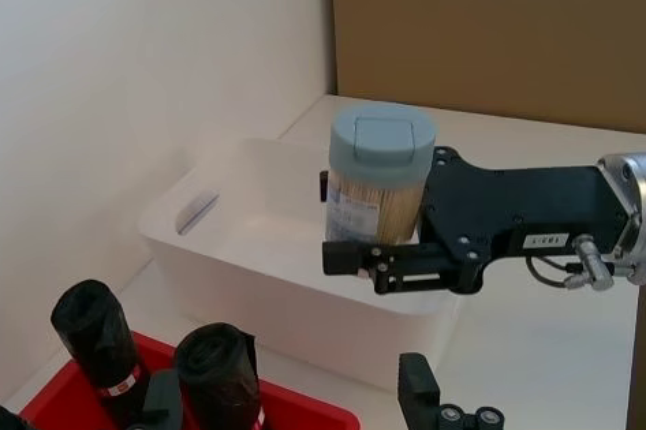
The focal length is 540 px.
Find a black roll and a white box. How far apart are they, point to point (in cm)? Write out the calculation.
Black roll: at (215, 359), depth ≈ 31.9 cm
White box: at (232, 234), depth ≈ 65.5 cm
Offset in the image plane ≈ 5.6 cm
Depth offset = 65.5 - 31.9 = 33.6 cm
Distance = sqrt(offset in the image plane^2 + depth offset^2) = sqrt(5.6^2 + 33.6^2) = 34.1 cm
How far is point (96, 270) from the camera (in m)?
0.58
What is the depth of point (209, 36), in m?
0.67
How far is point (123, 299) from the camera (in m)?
0.61
